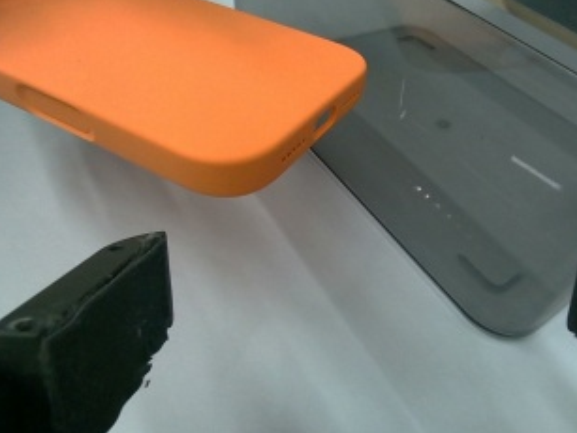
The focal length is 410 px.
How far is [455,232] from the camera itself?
0.594 feet

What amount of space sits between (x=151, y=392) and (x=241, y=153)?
9.0 centimetres

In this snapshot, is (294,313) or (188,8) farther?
(294,313)

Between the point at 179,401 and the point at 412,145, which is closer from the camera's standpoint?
the point at 179,401

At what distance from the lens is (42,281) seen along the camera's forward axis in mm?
162

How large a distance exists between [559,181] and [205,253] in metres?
0.186

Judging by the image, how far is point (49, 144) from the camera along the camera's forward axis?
21.3cm

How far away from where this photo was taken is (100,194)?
0.630ft

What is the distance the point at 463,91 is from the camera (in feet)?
0.852

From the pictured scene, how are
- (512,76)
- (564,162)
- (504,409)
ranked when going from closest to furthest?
(504,409)
(564,162)
(512,76)

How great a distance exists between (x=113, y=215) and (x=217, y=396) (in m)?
0.093

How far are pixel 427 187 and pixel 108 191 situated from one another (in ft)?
0.497

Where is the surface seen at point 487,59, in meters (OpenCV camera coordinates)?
(0.149, -0.118, 0.291)

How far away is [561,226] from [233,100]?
0.172m

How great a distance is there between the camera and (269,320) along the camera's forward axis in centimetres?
15.3

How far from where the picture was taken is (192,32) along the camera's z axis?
11.6 cm

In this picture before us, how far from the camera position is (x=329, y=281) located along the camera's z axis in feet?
0.540

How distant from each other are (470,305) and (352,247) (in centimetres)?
5.3

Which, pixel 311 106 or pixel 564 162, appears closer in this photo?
pixel 311 106

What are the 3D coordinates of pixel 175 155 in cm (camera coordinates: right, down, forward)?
(-2.4, -1.3, 9.0)

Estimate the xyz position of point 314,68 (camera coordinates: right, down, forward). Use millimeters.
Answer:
(8, -43, 120)

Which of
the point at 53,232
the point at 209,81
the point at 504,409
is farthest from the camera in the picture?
the point at 53,232

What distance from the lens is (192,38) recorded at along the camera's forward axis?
0.371 ft
